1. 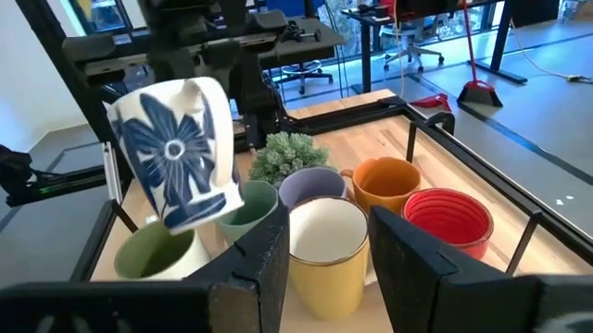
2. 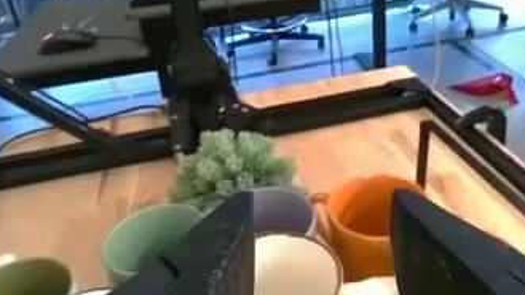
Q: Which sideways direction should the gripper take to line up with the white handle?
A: right
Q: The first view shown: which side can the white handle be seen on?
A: left
